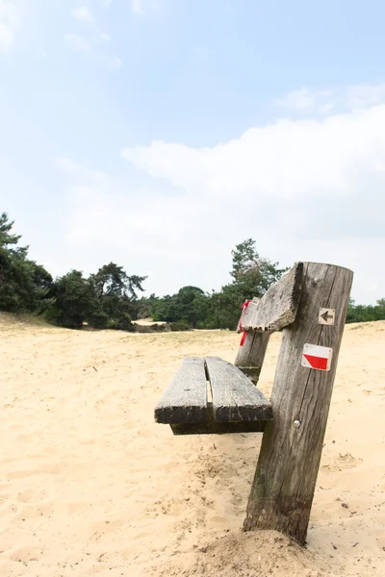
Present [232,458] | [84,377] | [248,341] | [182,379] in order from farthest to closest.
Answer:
[84,377], [248,341], [232,458], [182,379]

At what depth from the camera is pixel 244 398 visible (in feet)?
5.94

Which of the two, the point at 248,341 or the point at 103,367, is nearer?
the point at 248,341

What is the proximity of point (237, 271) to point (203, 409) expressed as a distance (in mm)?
16089

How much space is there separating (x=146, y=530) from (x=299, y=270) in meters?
1.63

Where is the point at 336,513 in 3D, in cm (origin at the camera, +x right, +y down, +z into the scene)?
(81, 127, 221)

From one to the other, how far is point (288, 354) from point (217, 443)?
197 cm

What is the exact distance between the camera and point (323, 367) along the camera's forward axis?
5.86 feet

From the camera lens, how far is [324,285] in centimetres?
180

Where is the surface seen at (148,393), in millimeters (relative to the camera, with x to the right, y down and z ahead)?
(-554, 1334, 4961)

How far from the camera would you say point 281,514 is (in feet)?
5.79

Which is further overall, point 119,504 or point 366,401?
point 366,401

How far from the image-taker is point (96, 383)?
556 centimetres

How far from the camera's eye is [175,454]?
323cm

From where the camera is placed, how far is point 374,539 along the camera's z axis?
190 centimetres

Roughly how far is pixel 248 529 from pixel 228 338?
8.13 meters

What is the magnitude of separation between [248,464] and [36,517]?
1.55 m

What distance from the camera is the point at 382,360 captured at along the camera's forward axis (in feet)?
18.7

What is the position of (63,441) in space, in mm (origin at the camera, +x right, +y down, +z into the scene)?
(-1132, 1342, 3428)

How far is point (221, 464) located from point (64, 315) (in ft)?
47.6

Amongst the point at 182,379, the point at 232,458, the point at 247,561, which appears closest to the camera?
the point at 247,561

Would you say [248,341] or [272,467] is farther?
[248,341]

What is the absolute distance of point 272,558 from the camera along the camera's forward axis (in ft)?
5.27
